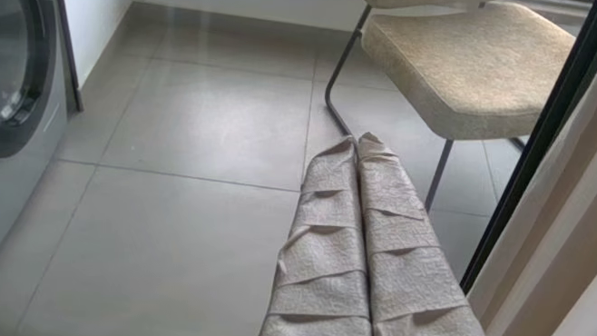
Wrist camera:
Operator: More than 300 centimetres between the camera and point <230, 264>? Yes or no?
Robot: no
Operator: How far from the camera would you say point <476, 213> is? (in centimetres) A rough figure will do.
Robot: approx. 166 centimetres
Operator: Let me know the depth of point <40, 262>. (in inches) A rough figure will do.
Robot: approx. 55 inches
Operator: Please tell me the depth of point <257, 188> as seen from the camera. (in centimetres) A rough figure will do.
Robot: approx. 165 centimetres
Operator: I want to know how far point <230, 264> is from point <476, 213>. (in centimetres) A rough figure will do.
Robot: approx. 72 centimetres
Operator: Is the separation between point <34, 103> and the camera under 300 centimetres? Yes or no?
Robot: yes
